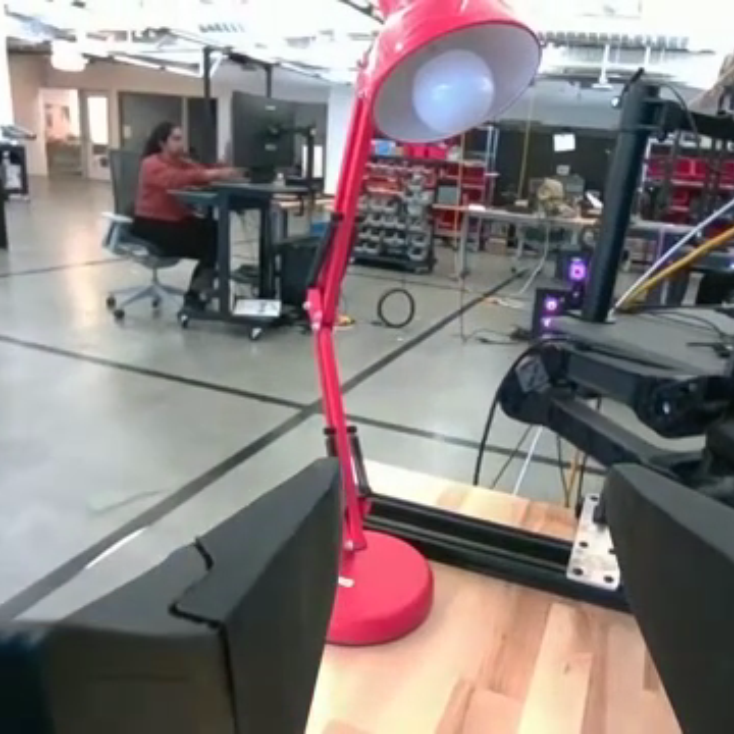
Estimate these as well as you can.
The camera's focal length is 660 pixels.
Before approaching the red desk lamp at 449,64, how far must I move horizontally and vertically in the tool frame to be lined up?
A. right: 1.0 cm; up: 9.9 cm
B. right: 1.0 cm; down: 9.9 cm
A
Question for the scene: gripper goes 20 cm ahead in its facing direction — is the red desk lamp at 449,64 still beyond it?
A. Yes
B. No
A
